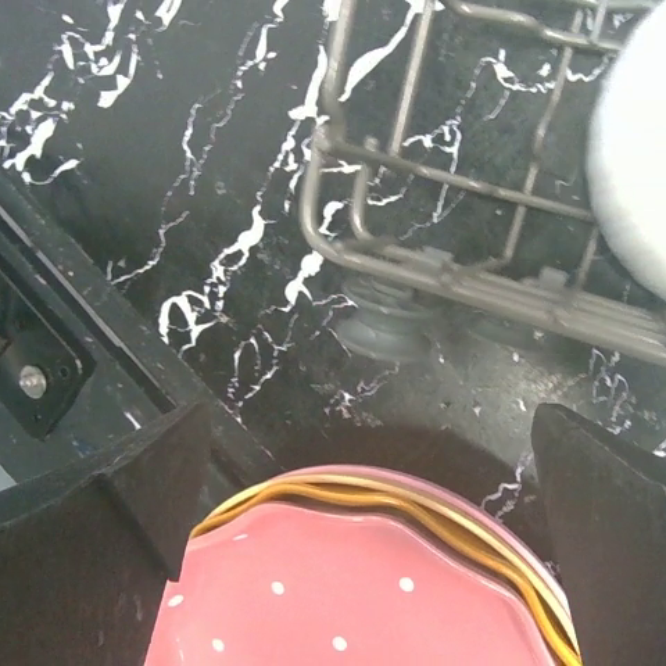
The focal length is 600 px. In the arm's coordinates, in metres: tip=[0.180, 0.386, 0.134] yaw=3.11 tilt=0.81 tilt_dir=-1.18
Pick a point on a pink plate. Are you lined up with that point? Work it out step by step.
Pink plate: at (310, 588)
Where the gripper would land if it went straight down: (465, 342)
Error right in the picture ≈ -0.053 m
Error up in the picture ≈ -0.100 m
Picture right, in the arm's axes = (cos(yaw), sin(yaw)) = (cos(3.11), sin(3.11)) = (-1.000, 0.032)
Picture up, in the arm's axes = (-sin(yaw), cos(yaw)) = (-0.032, -1.000)
Move = error right * picture right + error up * picture up = -0.053 * (-1.000, 0.032) + (-0.100) * (-0.032, -1.000) = (0.056, 0.098) m
Goal = tip + move = (0.180, 0.386) + (0.056, 0.098) = (0.236, 0.484) m
Distance to move = sqrt(0.056^2 + 0.098^2) = 0.113 m
Lined up (within 0.02 m)? 0.113 >= 0.02, so no
